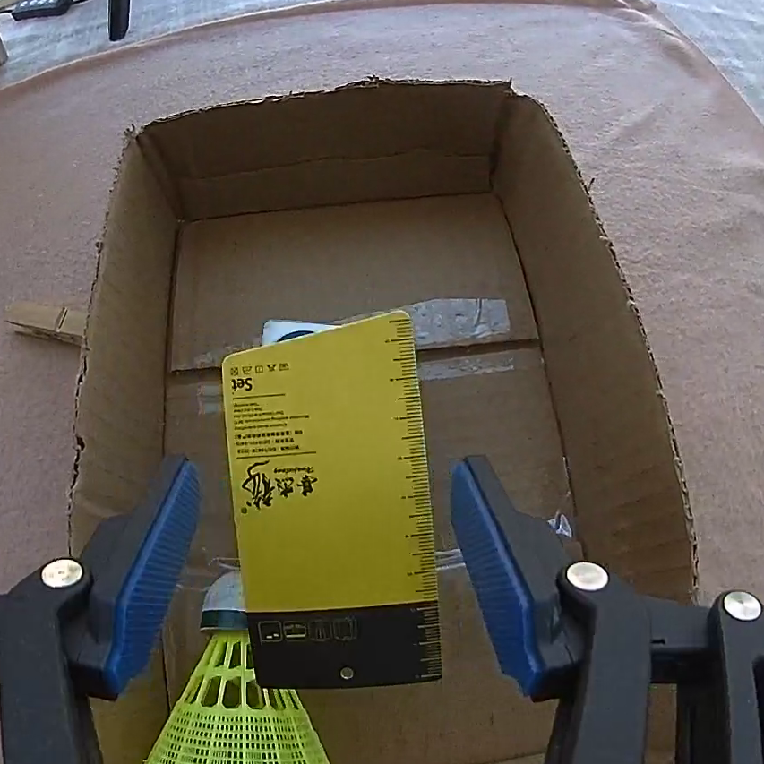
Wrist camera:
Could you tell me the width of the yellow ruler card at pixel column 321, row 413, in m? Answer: 0.046 m.
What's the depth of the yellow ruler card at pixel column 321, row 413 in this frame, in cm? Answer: 12.8 cm.
